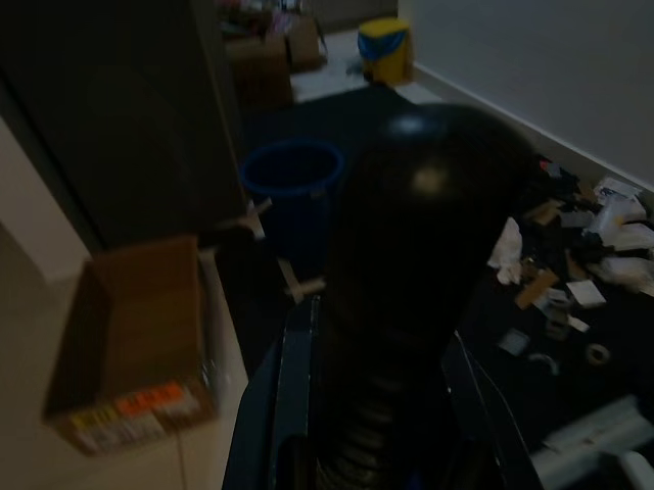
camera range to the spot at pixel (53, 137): 39.6 inches
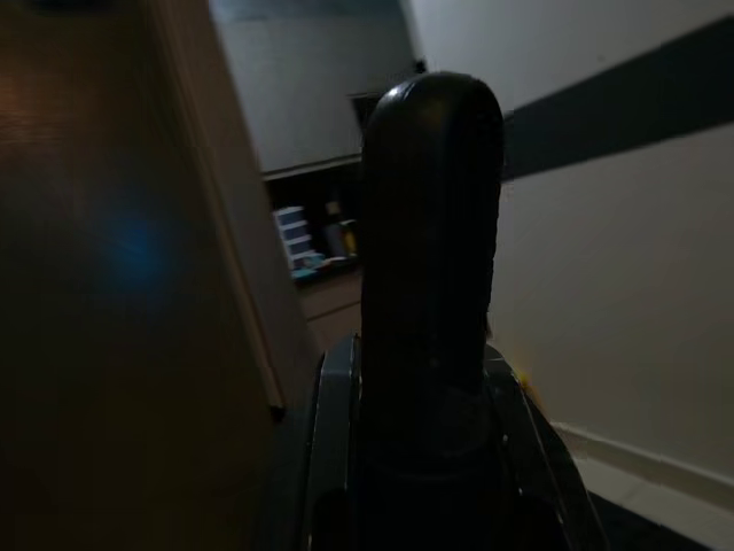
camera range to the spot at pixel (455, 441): 2.8 inches
